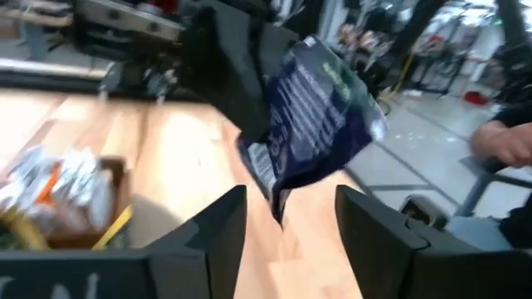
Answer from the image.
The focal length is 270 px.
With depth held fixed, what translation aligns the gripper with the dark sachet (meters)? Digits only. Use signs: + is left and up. [-0.013, 0.031]
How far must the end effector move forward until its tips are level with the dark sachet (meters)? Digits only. 0.006
